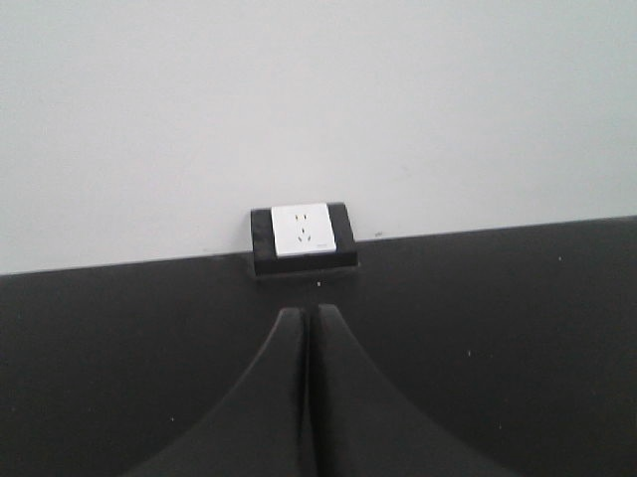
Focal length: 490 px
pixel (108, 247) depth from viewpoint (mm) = 719
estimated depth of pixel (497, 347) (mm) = 504
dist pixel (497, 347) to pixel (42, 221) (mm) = 612
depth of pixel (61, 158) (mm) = 663
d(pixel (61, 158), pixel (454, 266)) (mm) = 560
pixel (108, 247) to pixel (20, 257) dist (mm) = 122
